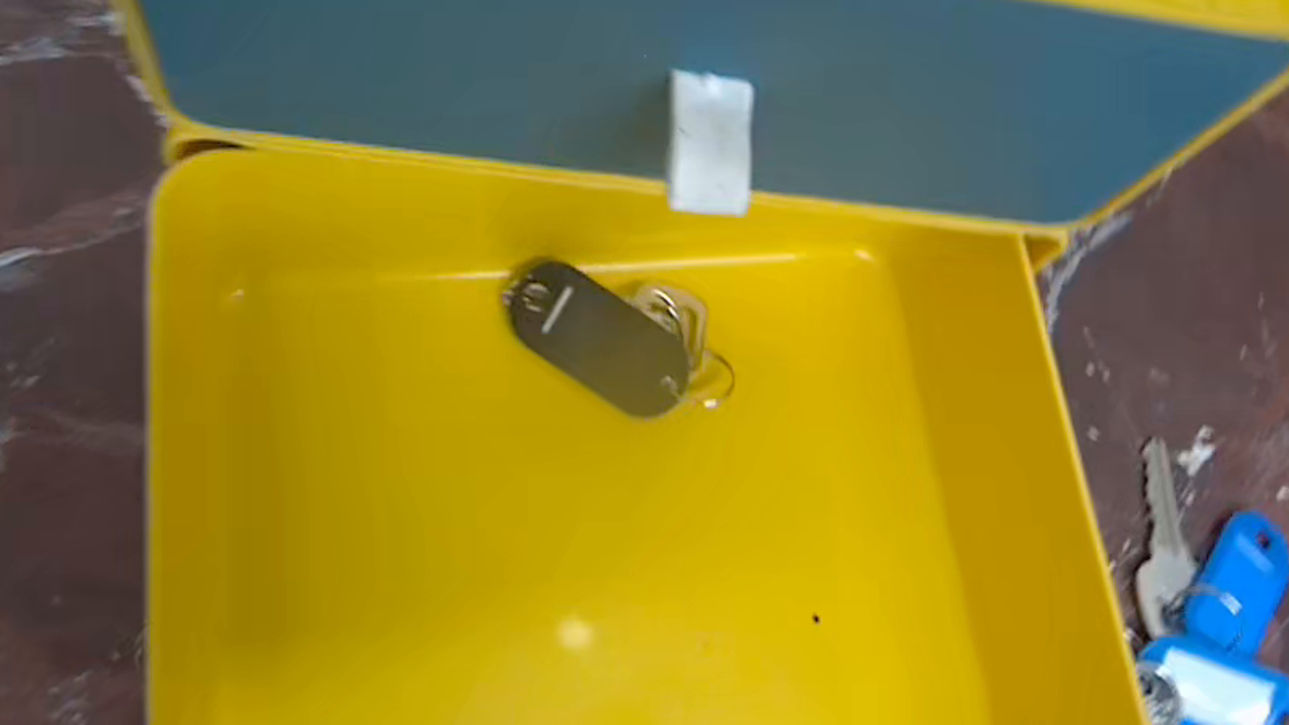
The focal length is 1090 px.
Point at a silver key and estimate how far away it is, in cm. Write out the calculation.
Pixel: (1162, 575)
Edge pixels: (1161, 636), (1172, 465)
Size in pixels = sqrt((1172 - 1161)^2 + (636 - 465)^2) = 171 px
Actual size: about 4.5 cm
Depth = focal length * actual size / size in pixels = 1090 * 4.5 / 171 = 28.7 cm
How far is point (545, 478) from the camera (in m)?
0.264
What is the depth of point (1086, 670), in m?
0.233
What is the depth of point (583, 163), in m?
0.211
